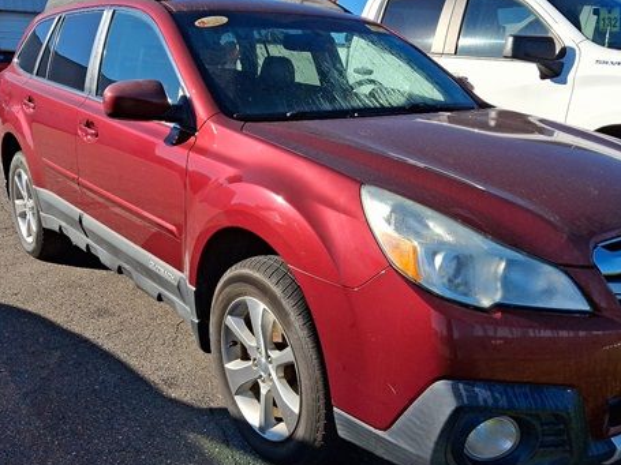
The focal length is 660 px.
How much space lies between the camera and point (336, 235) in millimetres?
2003

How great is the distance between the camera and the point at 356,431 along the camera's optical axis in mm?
2031

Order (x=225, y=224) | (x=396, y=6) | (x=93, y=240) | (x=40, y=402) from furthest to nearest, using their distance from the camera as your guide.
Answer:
(x=396, y=6) > (x=93, y=240) > (x=40, y=402) > (x=225, y=224)

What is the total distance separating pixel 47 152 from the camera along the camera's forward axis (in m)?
4.20

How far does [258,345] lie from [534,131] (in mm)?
1549

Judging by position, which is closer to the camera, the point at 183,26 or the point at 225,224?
the point at 225,224

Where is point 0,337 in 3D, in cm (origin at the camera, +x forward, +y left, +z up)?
(359, 160, -54)

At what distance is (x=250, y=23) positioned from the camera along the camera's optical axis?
3242mm

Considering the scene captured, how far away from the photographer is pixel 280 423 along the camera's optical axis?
247 centimetres

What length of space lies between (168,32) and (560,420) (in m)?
2.32

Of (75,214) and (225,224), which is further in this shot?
(75,214)

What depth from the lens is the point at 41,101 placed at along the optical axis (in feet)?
13.9

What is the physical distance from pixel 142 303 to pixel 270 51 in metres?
1.77

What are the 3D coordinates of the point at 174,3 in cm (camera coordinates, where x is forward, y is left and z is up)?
(331, 67, 114)

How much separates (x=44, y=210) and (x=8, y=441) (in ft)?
6.70

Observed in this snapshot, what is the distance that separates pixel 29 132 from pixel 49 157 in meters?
0.41

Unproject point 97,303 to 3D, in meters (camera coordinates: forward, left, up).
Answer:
(4.05, 1.26, -0.42)

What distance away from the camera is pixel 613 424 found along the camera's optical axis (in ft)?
6.34

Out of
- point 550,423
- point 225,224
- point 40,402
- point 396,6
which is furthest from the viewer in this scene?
point 396,6

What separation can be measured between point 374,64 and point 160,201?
4.37 feet

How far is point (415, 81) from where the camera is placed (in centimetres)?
345

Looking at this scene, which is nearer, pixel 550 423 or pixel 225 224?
pixel 550 423

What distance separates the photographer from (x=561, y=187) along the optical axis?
85.0 inches
